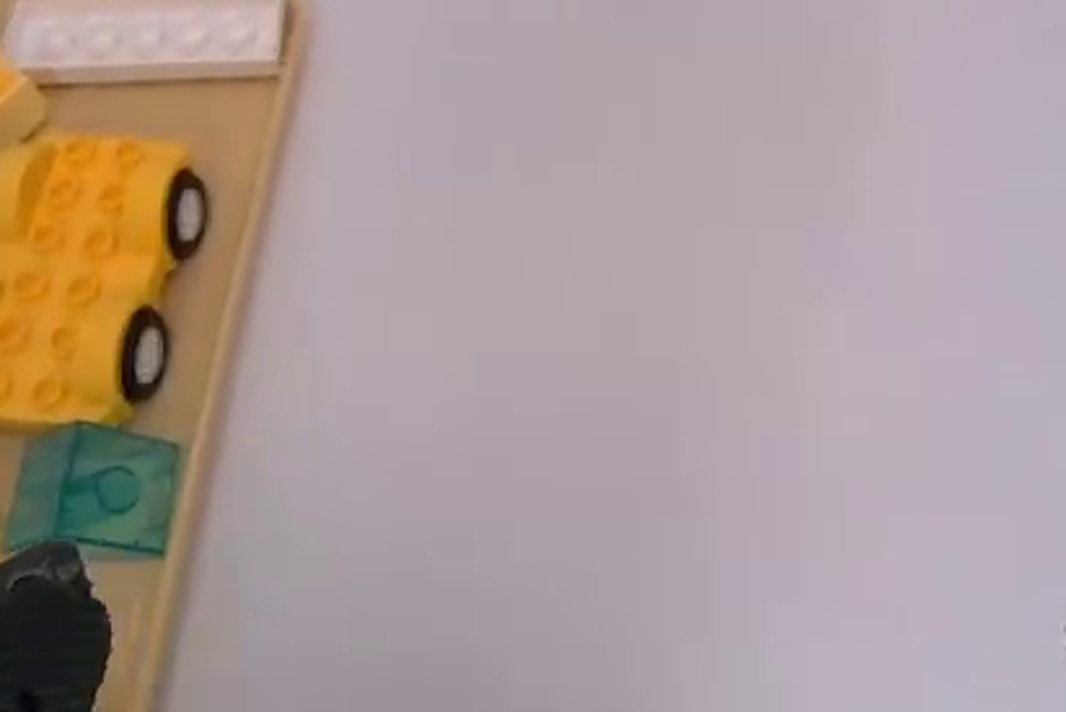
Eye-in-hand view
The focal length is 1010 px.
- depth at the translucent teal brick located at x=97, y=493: 273 millimetres
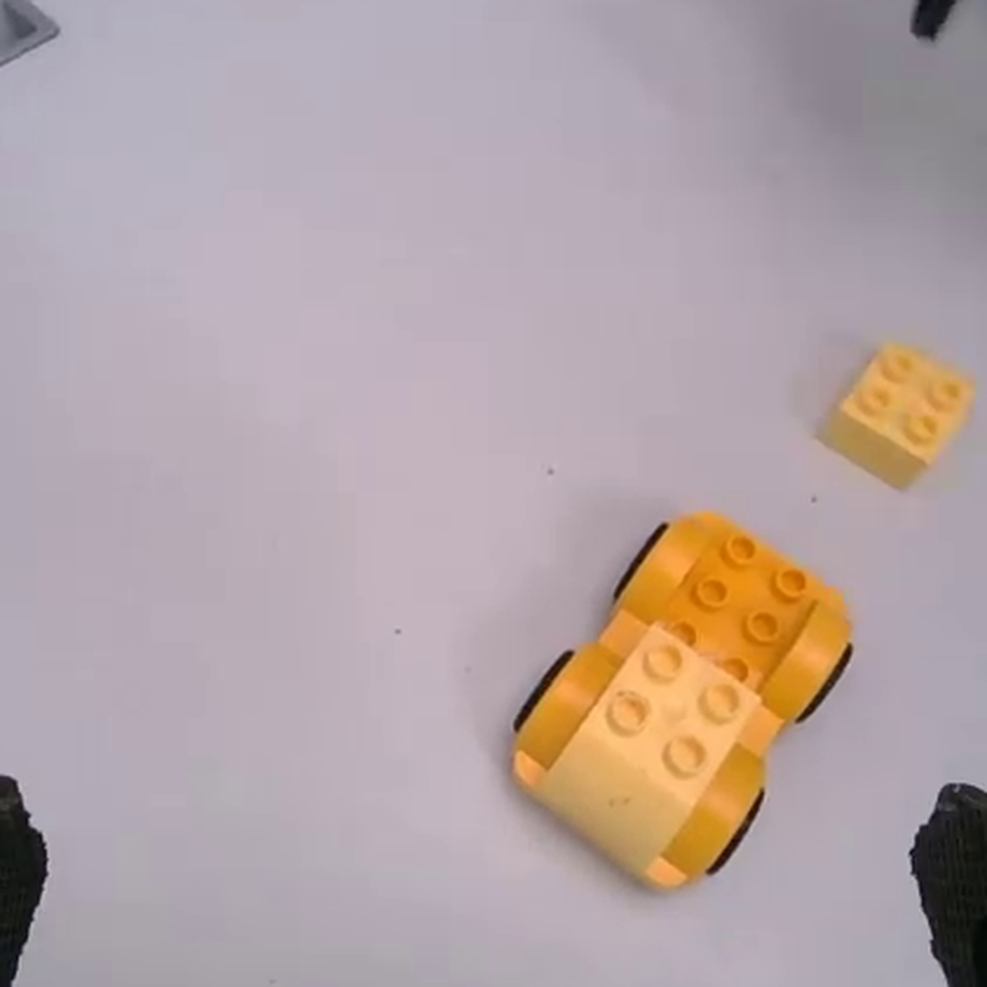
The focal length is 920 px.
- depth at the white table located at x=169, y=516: 281 millimetres
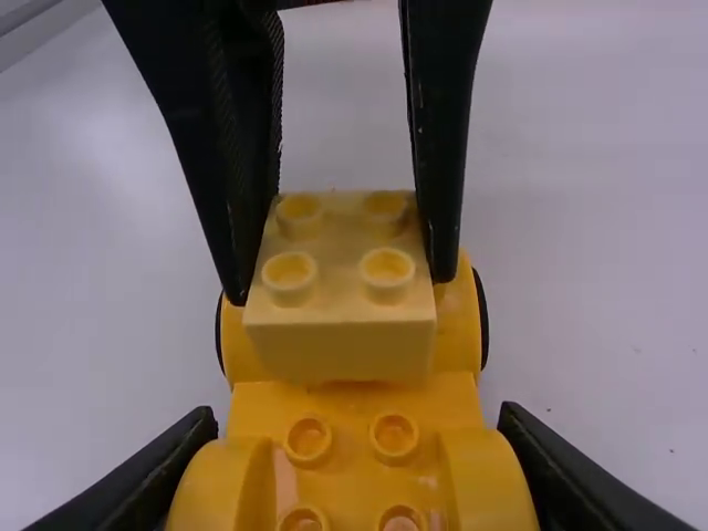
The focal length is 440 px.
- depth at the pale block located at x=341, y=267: 82 millimetres
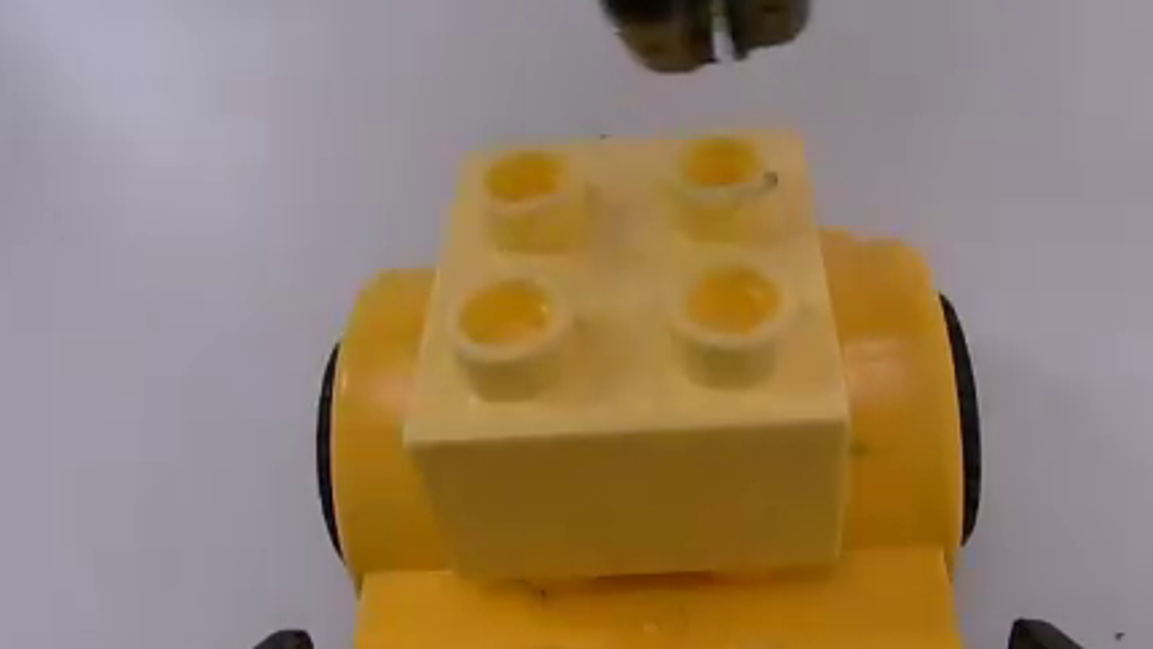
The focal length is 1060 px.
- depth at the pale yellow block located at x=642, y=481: 82 millimetres
